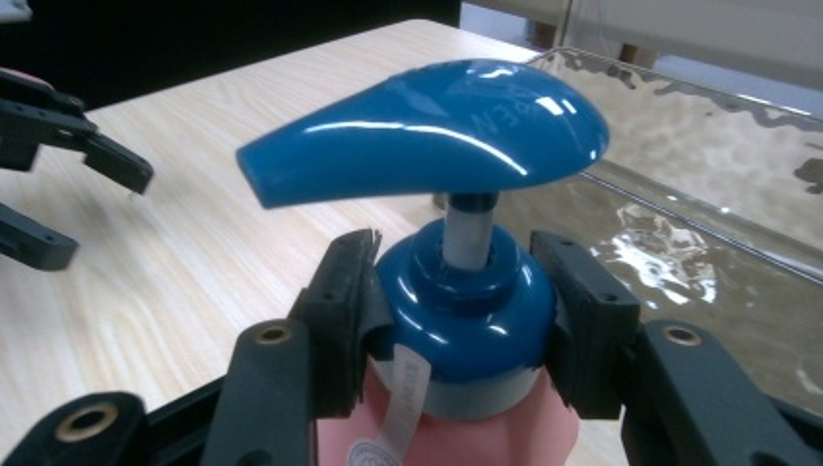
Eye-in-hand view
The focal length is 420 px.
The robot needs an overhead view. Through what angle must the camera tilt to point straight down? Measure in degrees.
48 degrees
